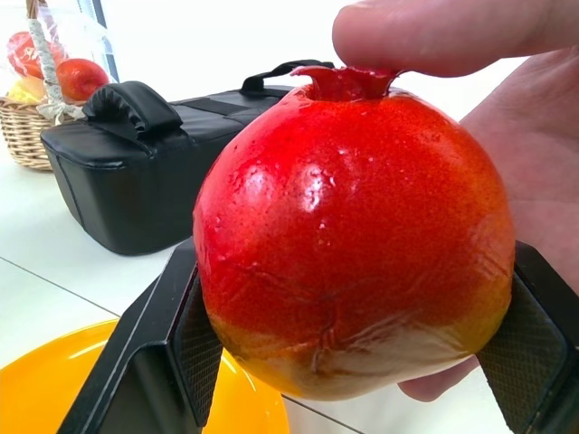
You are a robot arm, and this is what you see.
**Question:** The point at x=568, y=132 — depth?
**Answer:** 9.0 cm

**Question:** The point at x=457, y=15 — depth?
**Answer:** 6.5 cm

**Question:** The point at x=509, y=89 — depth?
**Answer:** 10.4 cm

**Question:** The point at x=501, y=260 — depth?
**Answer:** 6.1 cm

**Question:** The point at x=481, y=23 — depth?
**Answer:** 6.6 cm

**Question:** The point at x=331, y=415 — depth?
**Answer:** 20.8 cm

